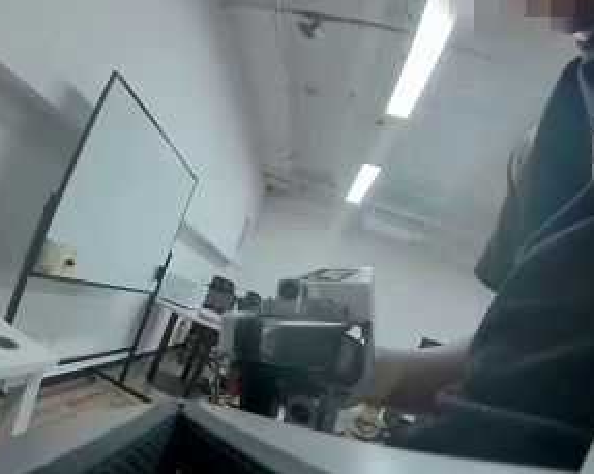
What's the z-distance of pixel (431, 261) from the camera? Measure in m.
Roughly 5.35 meters.
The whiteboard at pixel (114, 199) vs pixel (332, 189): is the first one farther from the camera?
no
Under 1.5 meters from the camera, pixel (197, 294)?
no
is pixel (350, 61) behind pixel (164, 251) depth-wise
yes
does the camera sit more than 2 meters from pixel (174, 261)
yes
